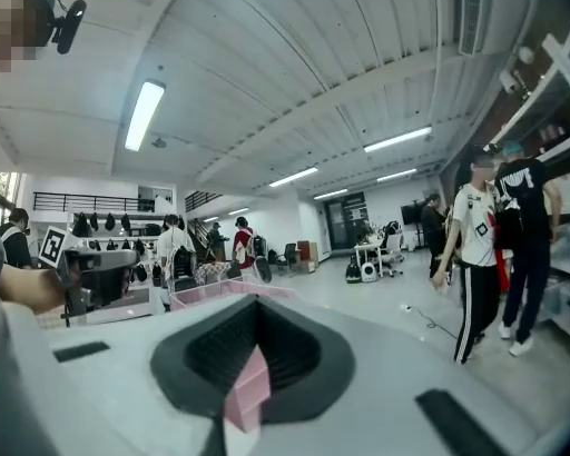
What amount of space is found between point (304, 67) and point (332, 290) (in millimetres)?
3798

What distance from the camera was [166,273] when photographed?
182.1cm

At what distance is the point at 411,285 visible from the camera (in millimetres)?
2860

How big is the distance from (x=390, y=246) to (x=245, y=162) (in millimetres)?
4034

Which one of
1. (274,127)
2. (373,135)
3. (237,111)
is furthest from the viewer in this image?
(373,135)

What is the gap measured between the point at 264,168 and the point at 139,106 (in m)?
3.097

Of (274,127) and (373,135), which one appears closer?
(274,127)

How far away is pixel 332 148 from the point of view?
134.33 inches

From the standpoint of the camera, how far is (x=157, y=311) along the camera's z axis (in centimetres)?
183.9

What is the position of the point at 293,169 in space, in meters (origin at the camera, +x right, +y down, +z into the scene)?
(0.239, -1.537, 4.284)

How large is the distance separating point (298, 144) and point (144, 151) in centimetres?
292.9

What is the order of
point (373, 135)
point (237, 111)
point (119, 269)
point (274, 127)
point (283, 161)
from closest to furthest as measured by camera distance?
1. point (119, 269)
2. point (237, 111)
3. point (274, 127)
4. point (373, 135)
5. point (283, 161)

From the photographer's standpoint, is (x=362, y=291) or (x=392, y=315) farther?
(x=362, y=291)

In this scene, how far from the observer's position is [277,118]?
2.238m

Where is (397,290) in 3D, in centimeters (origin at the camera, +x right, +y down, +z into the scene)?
(207.5, 115.5, 277.6)

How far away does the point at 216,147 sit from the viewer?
268.1 cm

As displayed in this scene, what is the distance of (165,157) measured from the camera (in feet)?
8.371

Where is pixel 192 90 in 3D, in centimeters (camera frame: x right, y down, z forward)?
(-102.5, -158.4, 138.2)

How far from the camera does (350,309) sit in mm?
2508

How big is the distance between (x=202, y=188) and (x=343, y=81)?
12.321ft

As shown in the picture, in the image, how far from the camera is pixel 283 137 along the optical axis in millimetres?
2767

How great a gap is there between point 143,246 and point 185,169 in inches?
76.79

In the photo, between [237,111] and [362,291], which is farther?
[362,291]
